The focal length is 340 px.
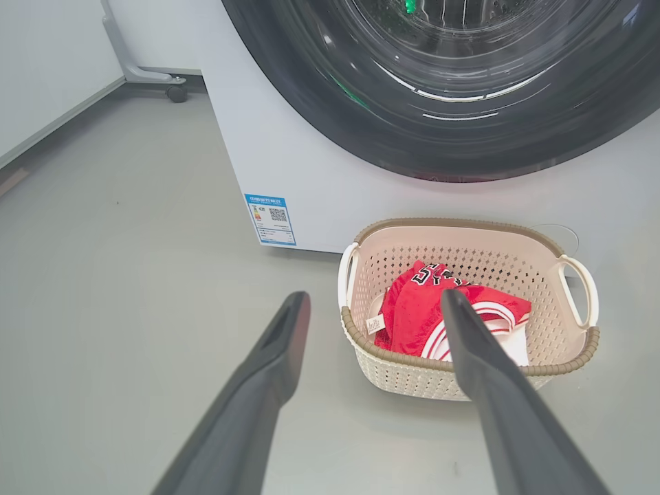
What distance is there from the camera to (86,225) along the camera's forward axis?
62.8 cm

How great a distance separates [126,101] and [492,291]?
0.98 metres

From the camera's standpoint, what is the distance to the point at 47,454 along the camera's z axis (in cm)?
40.5

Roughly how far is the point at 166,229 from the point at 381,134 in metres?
0.45

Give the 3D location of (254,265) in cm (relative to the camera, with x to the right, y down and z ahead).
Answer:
(-12.4, 3.0, 57.9)

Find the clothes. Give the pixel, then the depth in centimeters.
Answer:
(415, 310), 39.4 centimeters

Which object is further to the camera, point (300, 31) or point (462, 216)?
point (462, 216)

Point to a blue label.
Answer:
[269,221]

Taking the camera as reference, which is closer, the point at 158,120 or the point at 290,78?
the point at 290,78

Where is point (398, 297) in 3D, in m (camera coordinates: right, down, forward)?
(0.087, 0.064, 0.420)

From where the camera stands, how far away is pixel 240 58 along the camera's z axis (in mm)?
326

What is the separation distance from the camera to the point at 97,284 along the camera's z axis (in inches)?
21.76

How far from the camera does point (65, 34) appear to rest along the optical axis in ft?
2.52

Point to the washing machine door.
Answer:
(480, 131)

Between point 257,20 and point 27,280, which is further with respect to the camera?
point 27,280

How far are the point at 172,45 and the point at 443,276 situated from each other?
86.3 centimetres

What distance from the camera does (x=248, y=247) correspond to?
0.61 metres

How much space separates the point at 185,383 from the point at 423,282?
334mm

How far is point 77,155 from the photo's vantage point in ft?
2.48

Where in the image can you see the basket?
(570, 358)

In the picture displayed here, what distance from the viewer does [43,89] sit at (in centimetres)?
76.0
